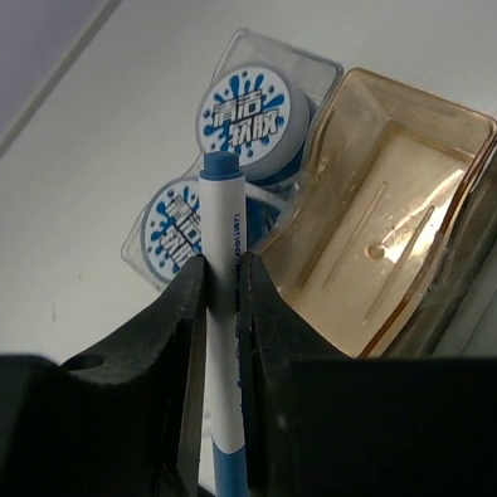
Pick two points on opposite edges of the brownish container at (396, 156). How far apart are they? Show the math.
Real size: about 8.2 cm
Opposite edges: (300, 181), (442, 246)
Size in the image = sqrt((442 - 300)^2 + (246 - 181)^2) = 156 px
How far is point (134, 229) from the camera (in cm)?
38.2
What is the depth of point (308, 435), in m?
0.032
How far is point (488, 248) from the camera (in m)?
0.260
